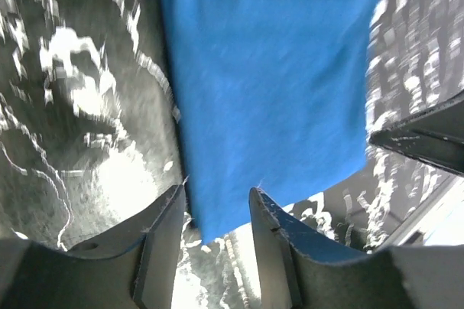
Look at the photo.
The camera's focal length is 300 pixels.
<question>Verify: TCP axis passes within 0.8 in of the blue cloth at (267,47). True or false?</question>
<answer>false</answer>
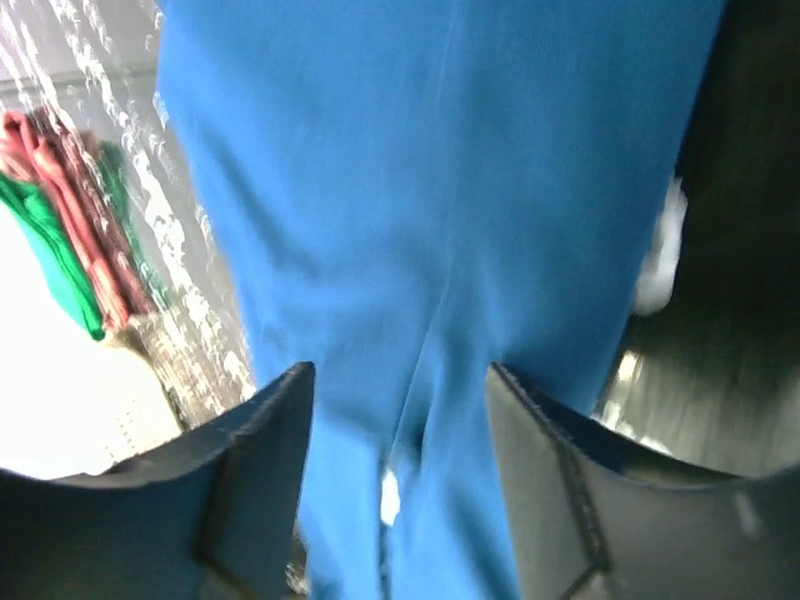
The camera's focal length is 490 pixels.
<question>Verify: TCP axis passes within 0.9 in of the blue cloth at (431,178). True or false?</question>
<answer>false</answer>
